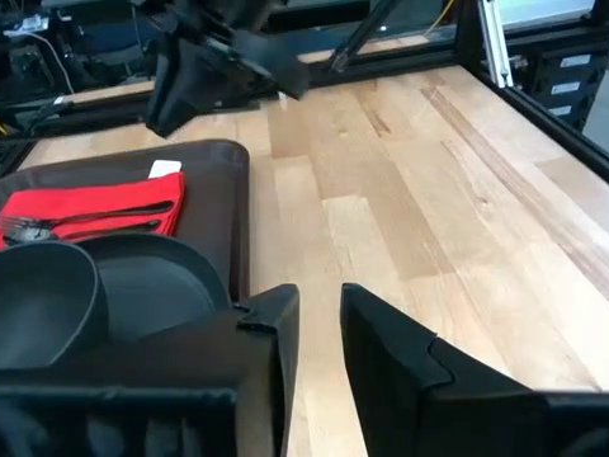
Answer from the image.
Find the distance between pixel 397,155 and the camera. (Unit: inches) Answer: 20.0
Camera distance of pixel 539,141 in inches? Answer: 19.9
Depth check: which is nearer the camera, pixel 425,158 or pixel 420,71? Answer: pixel 425,158
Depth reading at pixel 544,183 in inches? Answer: 17.4
